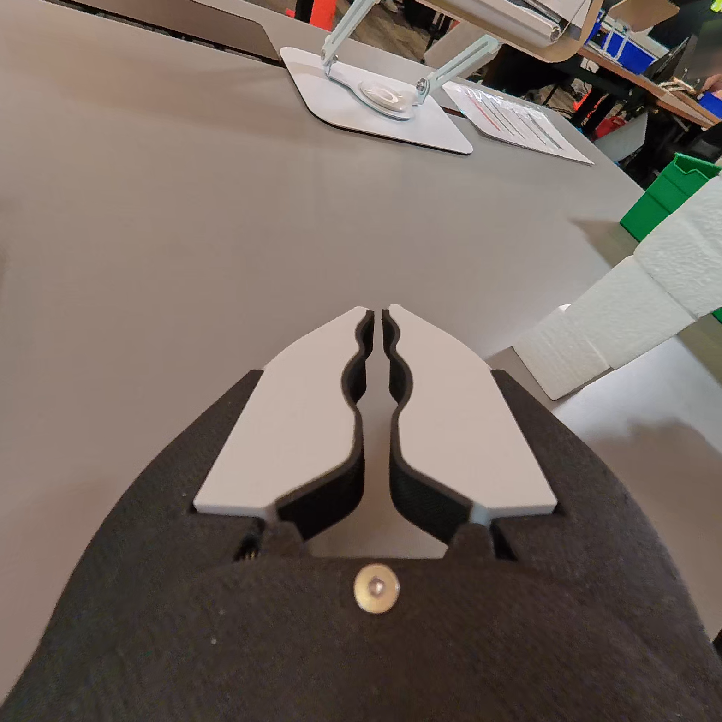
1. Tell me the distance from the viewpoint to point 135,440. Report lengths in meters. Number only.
0.159
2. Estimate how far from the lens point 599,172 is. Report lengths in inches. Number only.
25.0
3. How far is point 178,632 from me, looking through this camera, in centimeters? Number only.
5.0
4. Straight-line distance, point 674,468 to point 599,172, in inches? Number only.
23.9
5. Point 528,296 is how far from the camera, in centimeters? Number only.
31.9
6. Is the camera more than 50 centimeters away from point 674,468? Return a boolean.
False
